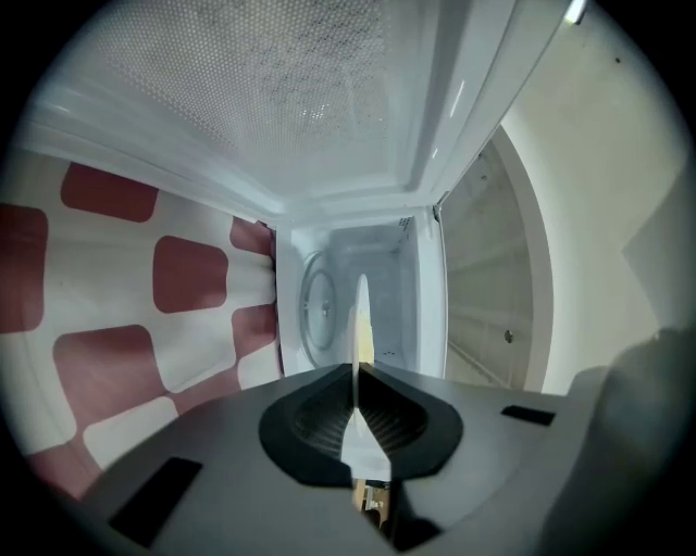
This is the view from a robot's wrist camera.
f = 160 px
Query: Work out how far the spot at (230,236) is from the camera's viewpoint. A rough figure will do. Tell me briefly.
Result: Close to 0.18 m.
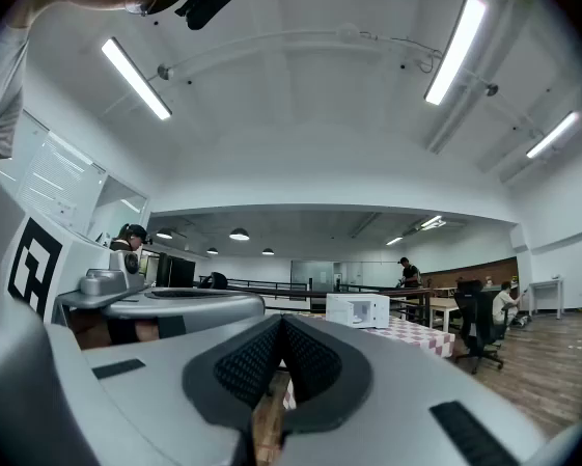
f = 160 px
Query: Work out how far the spot at (432,243) is from the camera's viewpoint. A rough figure will do. Tell me briefly.
Result: Close to 4.79 m.
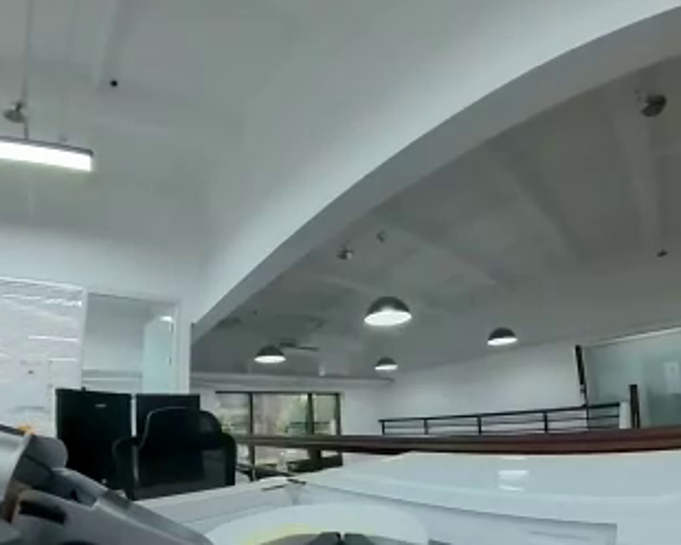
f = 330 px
Query: Work out how far the spot at (146,99) is from the camera's viewpoint. A rough figure will do. Tell me briefly.
Result: Close to 2.65 m.
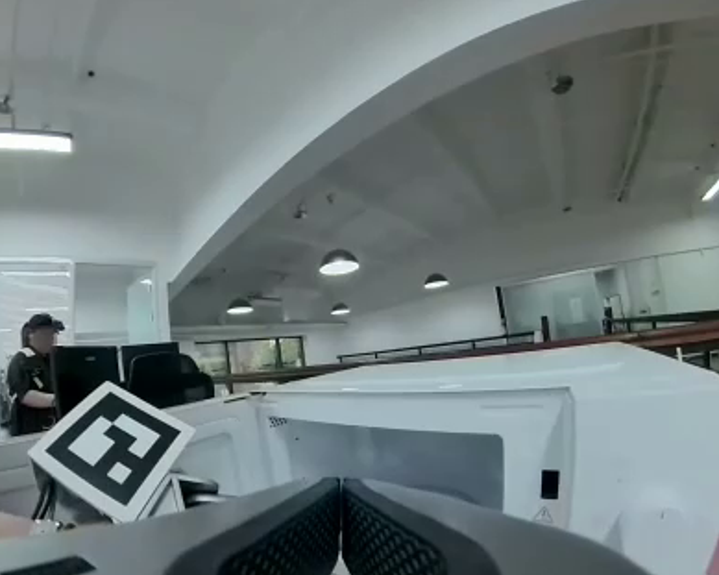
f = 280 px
Query: Work out how far the spot at (463,269) is from the camera's viewpoint. A rough figure will do. Tell me briefly.
Result: Close to 6.20 m.
